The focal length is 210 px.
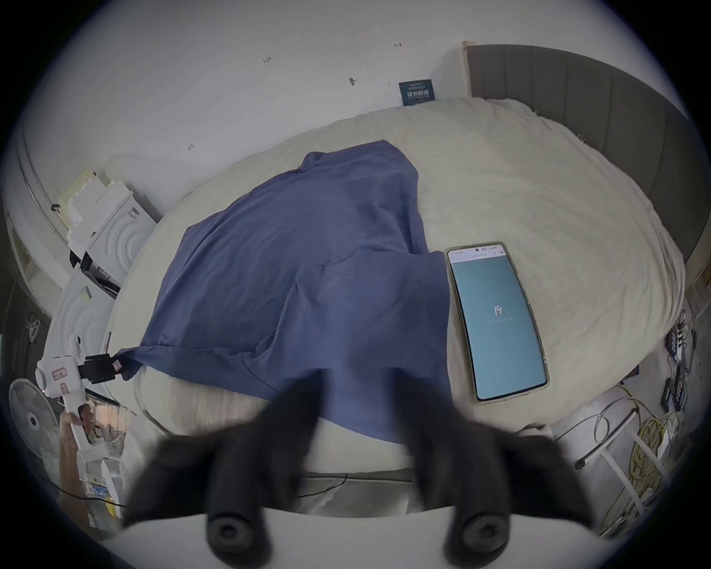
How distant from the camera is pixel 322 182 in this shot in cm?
37.7

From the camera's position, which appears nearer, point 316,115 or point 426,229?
point 426,229

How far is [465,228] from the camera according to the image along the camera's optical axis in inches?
9.41

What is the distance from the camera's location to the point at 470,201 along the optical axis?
10.24 inches

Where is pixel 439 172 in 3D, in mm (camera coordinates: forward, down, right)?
(314, -194, 146)

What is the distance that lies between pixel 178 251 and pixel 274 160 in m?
0.45

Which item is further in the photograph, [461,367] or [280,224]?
[280,224]

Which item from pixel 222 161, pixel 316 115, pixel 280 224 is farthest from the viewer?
pixel 222 161

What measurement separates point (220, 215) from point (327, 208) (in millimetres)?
328

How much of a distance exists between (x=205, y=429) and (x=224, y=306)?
187 mm

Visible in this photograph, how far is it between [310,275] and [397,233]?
0.395ft

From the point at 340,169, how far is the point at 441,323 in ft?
1.14

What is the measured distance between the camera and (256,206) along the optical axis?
1.331ft

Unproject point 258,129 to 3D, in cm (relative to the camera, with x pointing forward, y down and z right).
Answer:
(84.0, -82.6, -51.7)

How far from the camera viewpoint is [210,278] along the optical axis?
0.34 m

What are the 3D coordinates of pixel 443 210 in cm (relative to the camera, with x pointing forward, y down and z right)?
(26.5, -10.3, 12.2)

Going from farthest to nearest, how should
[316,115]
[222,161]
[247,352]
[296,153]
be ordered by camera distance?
[222,161]
[316,115]
[296,153]
[247,352]

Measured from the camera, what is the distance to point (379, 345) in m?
0.18

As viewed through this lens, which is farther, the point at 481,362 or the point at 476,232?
the point at 476,232

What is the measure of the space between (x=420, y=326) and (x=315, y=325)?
0.355 feet

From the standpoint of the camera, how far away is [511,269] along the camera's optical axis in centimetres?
19.1

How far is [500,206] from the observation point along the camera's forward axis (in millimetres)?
240

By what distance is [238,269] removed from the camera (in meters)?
0.32
